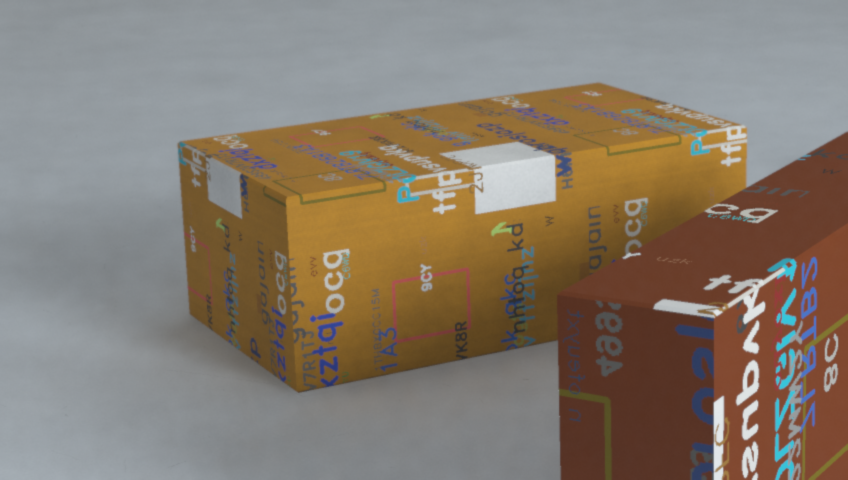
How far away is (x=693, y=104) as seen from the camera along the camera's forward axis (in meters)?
1.01

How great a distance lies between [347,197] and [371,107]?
42.0 centimetres

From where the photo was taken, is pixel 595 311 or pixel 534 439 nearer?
pixel 595 311

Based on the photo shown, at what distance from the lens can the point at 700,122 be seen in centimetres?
68.3

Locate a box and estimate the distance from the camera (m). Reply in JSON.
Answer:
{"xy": [434, 223], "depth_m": 0.630}

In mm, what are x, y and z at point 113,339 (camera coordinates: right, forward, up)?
(-104, 680, -33)

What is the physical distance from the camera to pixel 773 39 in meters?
1.17

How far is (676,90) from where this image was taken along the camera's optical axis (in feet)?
3.42

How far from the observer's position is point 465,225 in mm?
635

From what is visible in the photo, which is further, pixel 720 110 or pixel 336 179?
pixel 720 110

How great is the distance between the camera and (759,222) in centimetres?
49.0

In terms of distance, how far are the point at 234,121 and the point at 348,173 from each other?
38.7cm

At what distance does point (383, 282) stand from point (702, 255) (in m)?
0.18

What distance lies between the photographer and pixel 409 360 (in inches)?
25.07

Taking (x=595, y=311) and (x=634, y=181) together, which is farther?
(x=634, y=181)

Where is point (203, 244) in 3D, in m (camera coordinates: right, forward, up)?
(-0.074, 0.677, -0.002)

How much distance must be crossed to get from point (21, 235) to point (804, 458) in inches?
16.68

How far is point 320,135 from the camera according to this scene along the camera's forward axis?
0.69 meters
